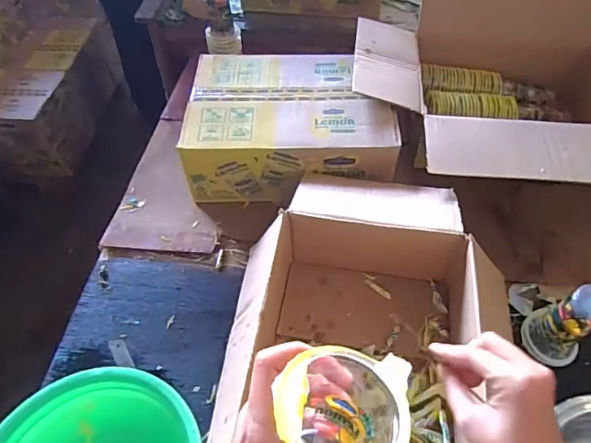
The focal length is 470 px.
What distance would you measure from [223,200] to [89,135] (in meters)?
1.063

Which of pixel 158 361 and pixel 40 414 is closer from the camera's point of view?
pixel 40 414

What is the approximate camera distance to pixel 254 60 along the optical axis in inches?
32.10

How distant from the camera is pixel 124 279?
2.370 ft

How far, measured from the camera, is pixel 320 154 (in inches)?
27.66

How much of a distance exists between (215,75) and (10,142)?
36.14 inches

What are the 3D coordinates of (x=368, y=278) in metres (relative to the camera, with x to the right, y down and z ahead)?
(0.109, 0.081, 0.691)

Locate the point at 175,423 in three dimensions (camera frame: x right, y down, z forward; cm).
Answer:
(-13.4, 22.5, 56.1)

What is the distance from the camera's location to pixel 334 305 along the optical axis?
67.4 cm

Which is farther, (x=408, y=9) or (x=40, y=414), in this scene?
(x=408, y=9)

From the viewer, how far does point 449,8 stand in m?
0.843

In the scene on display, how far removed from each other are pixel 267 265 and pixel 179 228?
0.238 metres

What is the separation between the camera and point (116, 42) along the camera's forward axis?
1.687 meters

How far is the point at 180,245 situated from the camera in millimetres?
745

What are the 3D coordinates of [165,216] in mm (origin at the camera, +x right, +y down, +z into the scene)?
(-215, -11, 791)

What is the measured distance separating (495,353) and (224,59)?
67.1 cm

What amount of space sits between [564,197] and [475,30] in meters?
0.374

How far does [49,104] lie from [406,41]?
3.742 feet

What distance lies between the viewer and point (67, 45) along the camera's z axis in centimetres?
163.5

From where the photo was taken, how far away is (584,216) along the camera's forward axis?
0.711 metres

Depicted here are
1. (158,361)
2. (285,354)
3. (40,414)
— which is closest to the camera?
(285,354)

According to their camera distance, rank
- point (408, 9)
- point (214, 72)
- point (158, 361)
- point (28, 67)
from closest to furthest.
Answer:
point (158, 361) < point (214, 72) < point (408, 9) < point (28, 67)

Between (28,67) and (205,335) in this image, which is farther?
(28,67)
